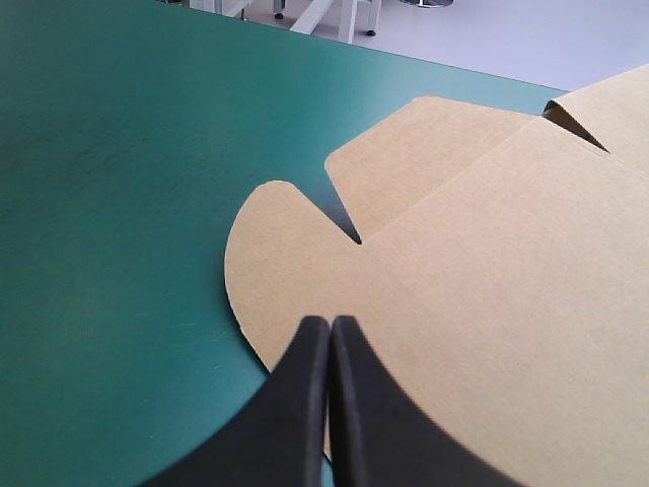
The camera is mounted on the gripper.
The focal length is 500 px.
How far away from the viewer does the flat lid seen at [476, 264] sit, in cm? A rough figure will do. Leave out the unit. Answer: 33
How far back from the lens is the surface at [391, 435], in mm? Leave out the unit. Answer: 72
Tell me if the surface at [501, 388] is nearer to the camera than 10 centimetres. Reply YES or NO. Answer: NO
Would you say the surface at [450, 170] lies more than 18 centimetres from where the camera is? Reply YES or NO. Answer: YES
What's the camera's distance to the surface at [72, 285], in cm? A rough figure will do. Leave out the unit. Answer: 34
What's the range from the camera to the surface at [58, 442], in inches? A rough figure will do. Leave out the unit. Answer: 11
